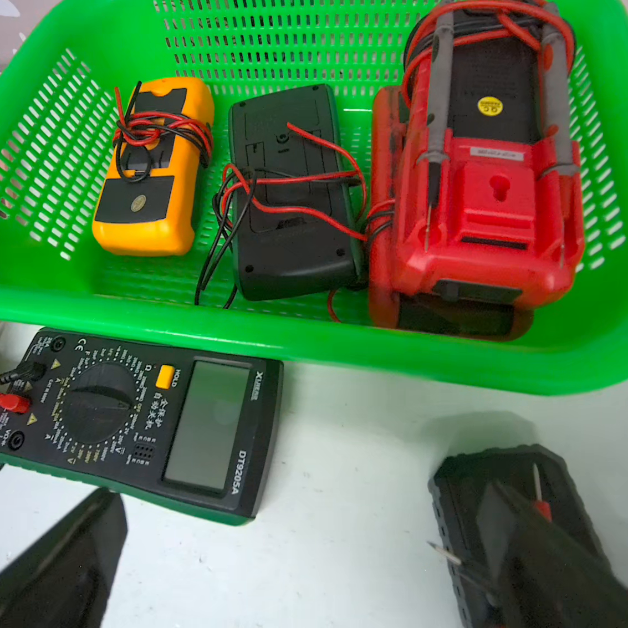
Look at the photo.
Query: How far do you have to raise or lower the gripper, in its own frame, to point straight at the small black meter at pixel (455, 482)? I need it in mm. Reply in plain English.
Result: The up/down move of the end effector in its own frame that lines it up with the small black meter at pixel (455, 482) is 71 mm down.
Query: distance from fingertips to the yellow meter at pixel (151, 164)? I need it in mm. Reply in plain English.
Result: The yellow meter at pixel (151, 164) is 245 mm away.
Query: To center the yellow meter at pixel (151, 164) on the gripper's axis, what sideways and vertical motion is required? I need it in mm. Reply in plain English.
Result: The alignment correction needed for the yellow meter at pixel (151, 164) in the gripper frame is 108 mm left and 45 mm up.
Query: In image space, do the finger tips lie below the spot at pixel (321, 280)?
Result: Yes.
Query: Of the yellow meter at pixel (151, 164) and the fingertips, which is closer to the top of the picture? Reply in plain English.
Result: The yellow meter at pixel (151, 164) is closer to the top edge than the fingertips.
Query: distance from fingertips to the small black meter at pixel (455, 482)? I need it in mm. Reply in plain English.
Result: The small black meter at pixel (455, 482) is 122 mm away.
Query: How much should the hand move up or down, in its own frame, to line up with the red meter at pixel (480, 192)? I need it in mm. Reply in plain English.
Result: In the gripper's frame, the vertical correction needed to align with the red meter at pixel (480, 192) is 50 mm up.
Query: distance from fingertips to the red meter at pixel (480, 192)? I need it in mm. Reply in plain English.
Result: The red meter at pixel (480, 192) is 144 mm away.
